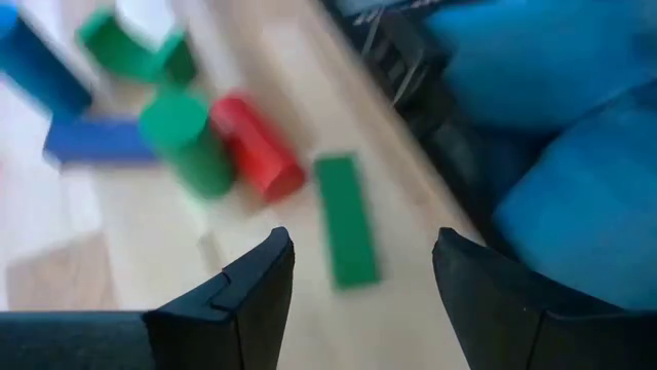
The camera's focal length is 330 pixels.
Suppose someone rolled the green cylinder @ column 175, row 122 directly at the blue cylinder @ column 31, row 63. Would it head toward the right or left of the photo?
left
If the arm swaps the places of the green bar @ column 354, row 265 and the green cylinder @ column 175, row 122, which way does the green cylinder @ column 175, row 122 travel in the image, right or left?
right
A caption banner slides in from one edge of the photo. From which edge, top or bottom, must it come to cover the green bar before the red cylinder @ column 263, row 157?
bottom
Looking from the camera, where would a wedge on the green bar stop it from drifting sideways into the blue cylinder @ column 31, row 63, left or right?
left
